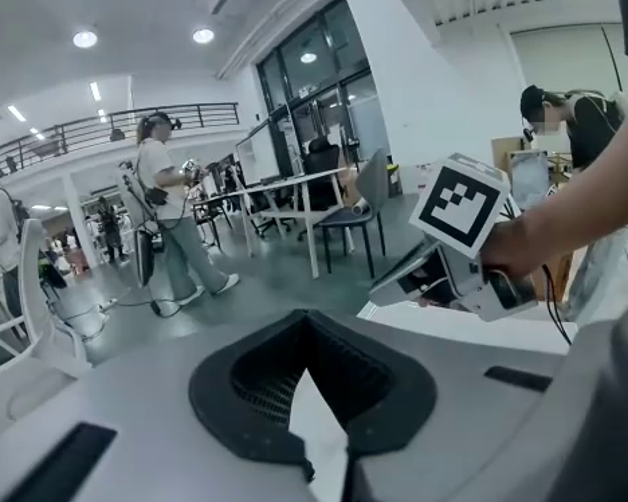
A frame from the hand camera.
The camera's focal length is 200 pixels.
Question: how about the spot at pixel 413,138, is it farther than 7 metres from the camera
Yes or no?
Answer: No

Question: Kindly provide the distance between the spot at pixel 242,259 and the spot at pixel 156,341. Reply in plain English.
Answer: About 1.23 metres apart.

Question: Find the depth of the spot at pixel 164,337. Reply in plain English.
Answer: Roughly 1.13 metres from the viewpoint.

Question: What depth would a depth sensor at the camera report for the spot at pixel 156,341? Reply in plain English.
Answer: 1.09 metres or so.

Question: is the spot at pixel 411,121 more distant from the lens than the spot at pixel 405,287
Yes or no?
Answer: Yes

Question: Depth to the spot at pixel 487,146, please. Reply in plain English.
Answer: Approximately 2.26 metres.

